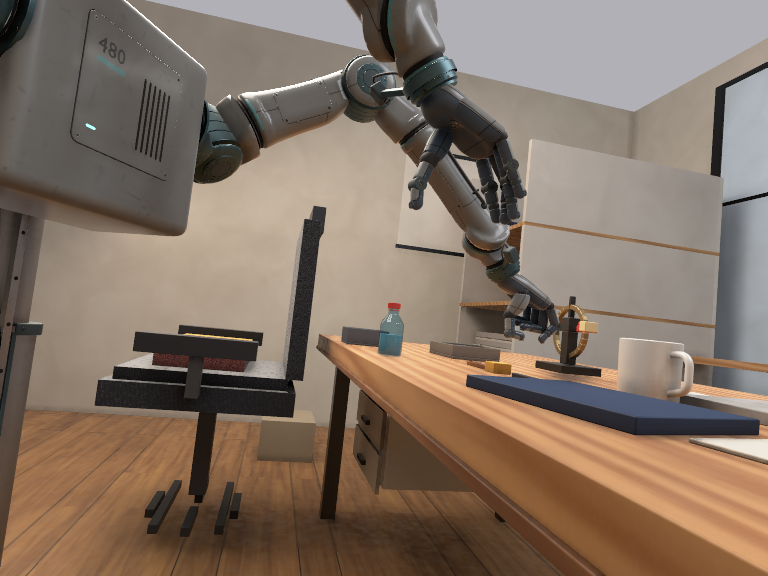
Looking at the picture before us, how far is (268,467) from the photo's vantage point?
255.5 centimetres

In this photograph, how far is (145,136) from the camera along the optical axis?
1.883 feet

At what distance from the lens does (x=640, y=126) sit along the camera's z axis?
4260 millimetres

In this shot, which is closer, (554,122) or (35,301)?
(35,301)

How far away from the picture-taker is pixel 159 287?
342.2 centimetres

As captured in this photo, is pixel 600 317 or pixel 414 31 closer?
pixel 414 31

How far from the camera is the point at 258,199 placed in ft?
11.813

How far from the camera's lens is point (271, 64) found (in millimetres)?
3667

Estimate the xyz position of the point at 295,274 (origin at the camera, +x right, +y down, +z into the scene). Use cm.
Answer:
(-34.3, -5.2, 187.3)

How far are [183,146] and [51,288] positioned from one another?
330.3cm

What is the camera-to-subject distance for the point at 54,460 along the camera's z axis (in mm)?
2321

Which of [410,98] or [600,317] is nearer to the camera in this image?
[410,98]

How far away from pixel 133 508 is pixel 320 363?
1.849 meters

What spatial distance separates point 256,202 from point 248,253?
1.266ft

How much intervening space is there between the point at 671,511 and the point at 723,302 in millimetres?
3620

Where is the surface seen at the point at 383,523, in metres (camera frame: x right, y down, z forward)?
(-0.002, 0.974, 2.000)

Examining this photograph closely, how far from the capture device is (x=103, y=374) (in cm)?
331.9

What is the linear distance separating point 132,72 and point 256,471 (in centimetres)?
228.8

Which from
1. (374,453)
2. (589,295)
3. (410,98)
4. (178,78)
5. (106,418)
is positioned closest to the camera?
(410,98)

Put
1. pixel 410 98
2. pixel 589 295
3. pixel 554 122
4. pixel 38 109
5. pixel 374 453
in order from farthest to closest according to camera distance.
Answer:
pixel 554 122 → pixel 589 295 → pixel 374 453 → pixel 410 98 → pixel 38 109

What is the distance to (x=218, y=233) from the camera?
11.571ft

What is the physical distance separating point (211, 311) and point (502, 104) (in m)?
2.887

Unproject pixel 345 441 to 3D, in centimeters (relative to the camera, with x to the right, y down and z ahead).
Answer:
(-26.0, 103.6, 326.4)
